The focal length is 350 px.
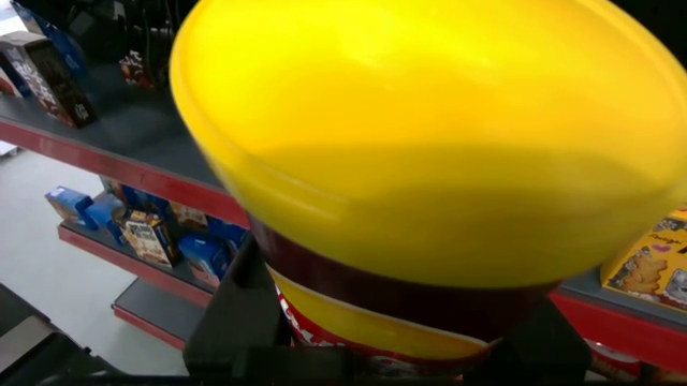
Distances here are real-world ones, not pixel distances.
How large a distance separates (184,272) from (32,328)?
0.405 metres

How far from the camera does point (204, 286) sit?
0.822 metres

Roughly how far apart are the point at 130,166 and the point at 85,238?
1.784ft

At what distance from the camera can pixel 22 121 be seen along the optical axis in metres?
0.677

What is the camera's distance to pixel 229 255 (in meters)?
0.793

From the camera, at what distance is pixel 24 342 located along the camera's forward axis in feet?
1.416

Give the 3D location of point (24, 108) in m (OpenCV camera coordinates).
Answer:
(-0.646, -0.169, 0.715)

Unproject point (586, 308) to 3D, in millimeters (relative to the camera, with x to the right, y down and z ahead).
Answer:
(239, 114, 344)

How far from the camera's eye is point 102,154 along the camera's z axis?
1.930 feet

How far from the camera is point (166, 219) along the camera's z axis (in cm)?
82.0

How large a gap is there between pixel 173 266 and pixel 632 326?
0.869 metres

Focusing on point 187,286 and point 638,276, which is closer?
point 638,276

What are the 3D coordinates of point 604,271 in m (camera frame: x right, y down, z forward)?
(0.257, 0.079, 0.345)

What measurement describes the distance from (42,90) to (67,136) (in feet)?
0.268

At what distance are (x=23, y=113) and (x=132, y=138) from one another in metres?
0.310

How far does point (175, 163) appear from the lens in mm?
534

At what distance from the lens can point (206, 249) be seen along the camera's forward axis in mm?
766

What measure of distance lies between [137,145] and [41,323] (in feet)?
0.926

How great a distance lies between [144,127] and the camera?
2.016 feet
